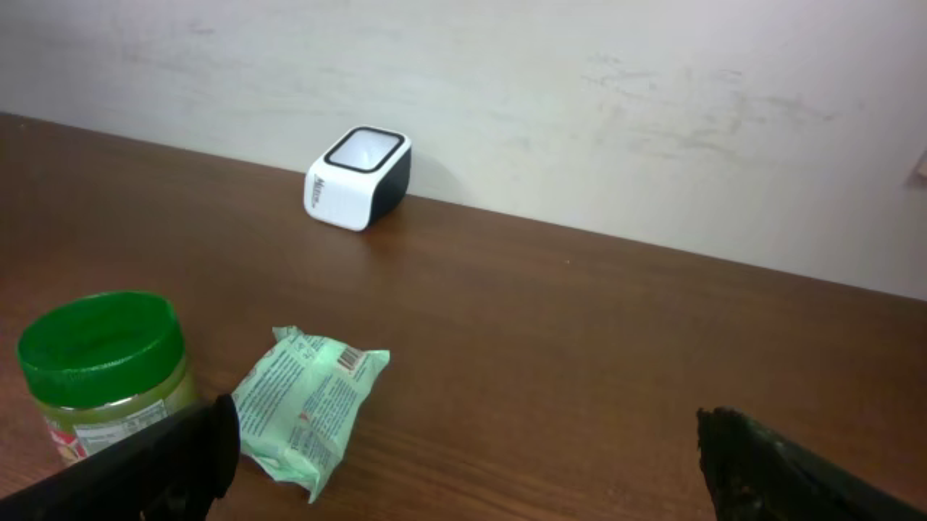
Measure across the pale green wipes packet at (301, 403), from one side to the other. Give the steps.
True size ≈ 6.5 cm
Opposite edges: (247, 378), (350, 427)
Apparent size = √((350 − 247)² + (427 − 378)²) = 114 px
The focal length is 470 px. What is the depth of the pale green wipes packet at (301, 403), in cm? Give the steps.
Depth = focal length × true size / apparent size = 470 × 6.5 / 114 = 26.8 cm
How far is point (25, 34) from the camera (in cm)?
70.2
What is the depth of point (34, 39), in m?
0.703
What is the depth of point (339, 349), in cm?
30.8
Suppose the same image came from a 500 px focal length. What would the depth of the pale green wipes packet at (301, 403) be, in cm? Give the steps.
Depth = focal length × true size / apparent size = 500 × 6.5 / 114 = 28.5 cm
